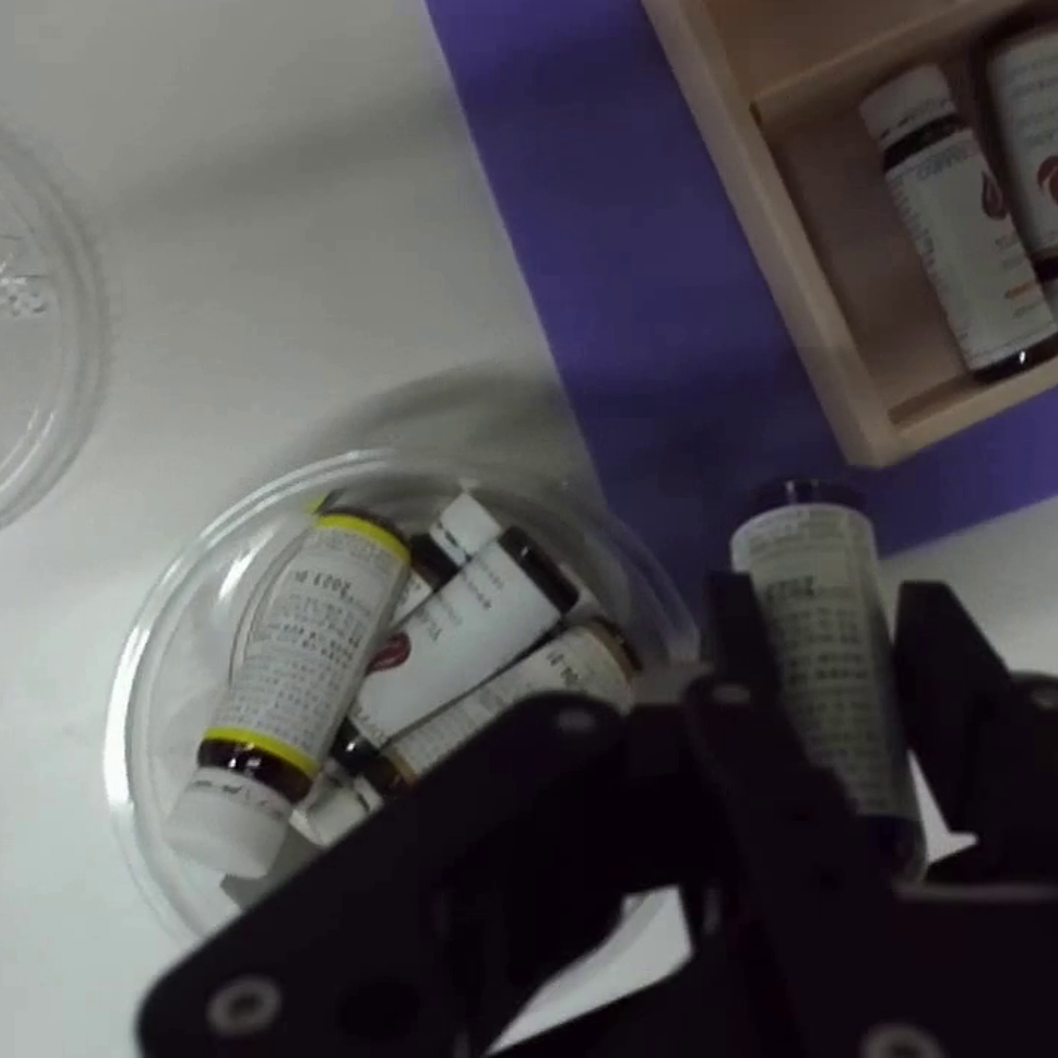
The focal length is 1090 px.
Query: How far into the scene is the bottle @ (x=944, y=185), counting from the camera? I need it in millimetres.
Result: 268
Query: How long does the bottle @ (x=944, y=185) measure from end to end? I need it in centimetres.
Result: 7.9
